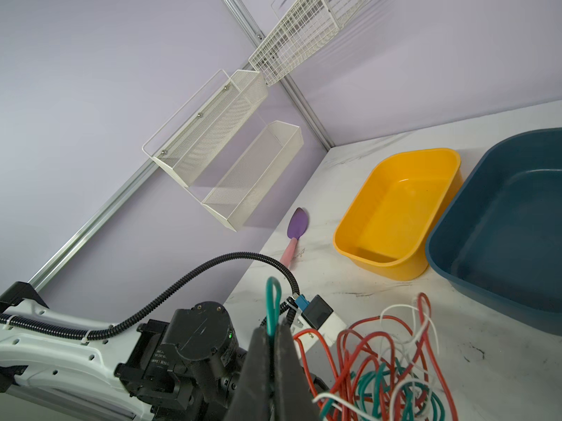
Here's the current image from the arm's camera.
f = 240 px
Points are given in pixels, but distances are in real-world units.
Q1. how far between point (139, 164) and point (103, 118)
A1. 127 mm

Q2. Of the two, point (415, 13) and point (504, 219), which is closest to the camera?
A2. point (504, 219)

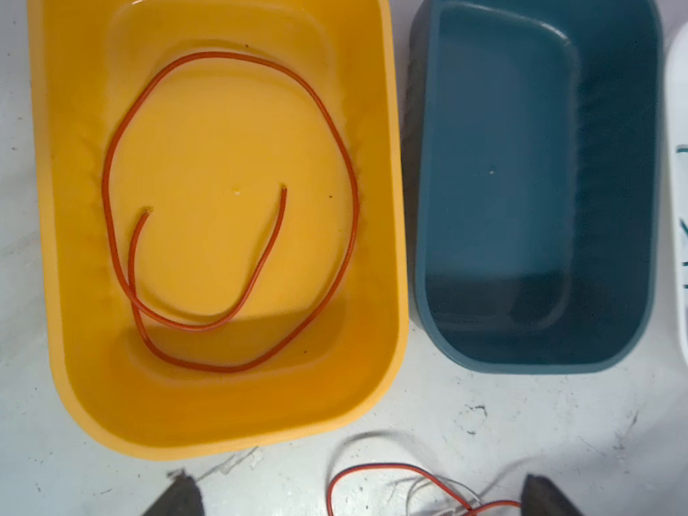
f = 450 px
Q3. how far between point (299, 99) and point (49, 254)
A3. 158 mm

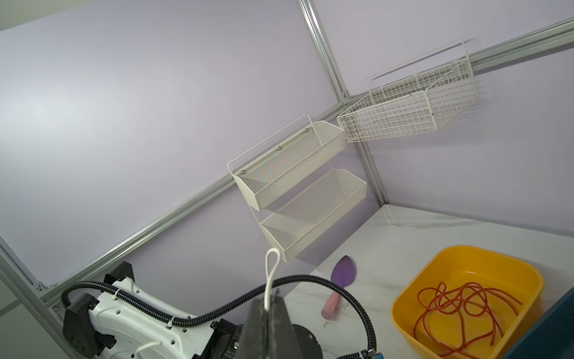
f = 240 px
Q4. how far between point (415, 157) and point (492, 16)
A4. 374 mm

